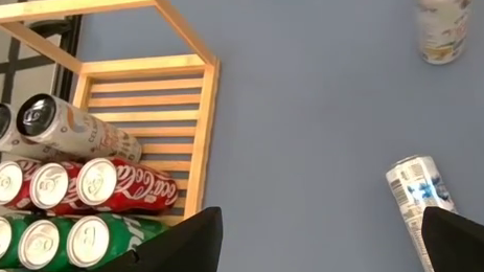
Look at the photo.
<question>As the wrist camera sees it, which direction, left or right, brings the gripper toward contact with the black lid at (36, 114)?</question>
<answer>left</answer>
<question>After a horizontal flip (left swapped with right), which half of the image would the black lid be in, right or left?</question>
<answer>right</answer>
